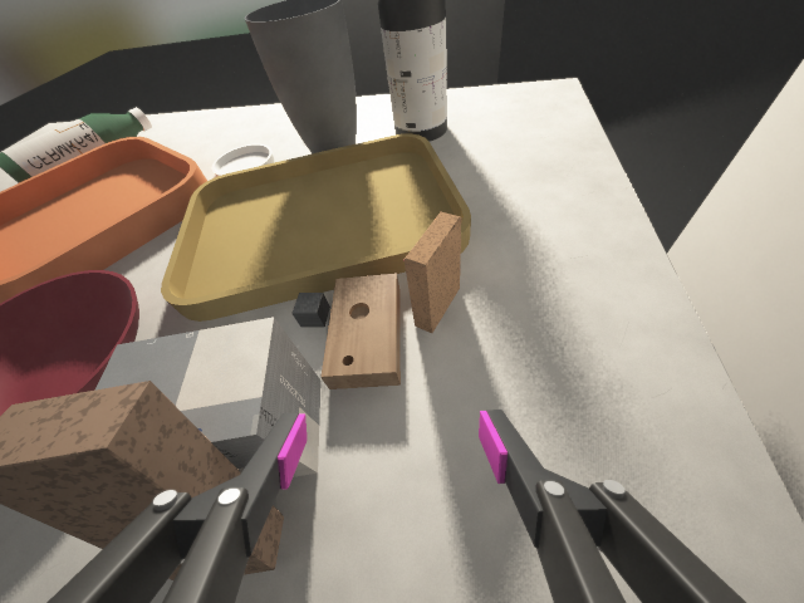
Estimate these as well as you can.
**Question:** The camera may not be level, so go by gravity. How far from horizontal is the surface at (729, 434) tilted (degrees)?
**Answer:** 0°.

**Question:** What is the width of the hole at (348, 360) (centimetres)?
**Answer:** 0.7 cm.

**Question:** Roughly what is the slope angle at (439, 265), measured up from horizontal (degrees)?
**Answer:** 90°.

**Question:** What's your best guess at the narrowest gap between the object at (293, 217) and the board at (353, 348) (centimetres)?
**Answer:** 0.7 cm.

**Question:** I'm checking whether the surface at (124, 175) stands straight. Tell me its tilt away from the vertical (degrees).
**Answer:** 90°.

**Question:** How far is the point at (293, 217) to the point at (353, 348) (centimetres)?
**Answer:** 19.2 cm.

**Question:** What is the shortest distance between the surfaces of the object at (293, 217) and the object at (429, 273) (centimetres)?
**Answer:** 2.2 cm.

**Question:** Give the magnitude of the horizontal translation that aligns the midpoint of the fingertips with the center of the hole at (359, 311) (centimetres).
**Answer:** 10.7 cm.

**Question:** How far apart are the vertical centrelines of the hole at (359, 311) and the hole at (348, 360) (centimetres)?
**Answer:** 3.9 cm.

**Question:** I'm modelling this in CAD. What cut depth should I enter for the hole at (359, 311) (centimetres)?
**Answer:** 0.5 cm.

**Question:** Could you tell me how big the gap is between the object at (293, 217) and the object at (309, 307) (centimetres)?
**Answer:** 1.2 cm.

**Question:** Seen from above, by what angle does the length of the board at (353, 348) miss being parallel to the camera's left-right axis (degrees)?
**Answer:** 89°.

